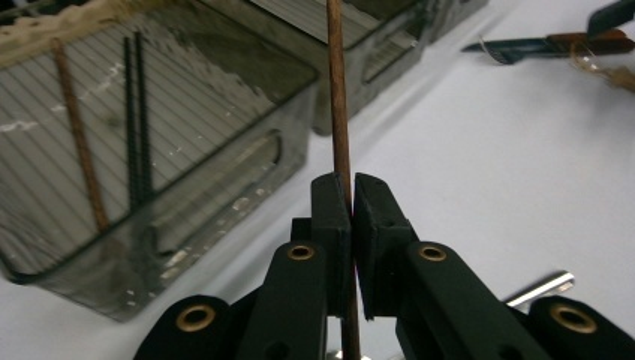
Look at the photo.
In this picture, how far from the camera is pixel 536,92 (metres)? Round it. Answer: Pixel 536,92 sits about 0.31 m away.
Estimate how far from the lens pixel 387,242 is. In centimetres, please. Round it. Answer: Roughly 8 cm.
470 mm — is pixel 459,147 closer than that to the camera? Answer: yes
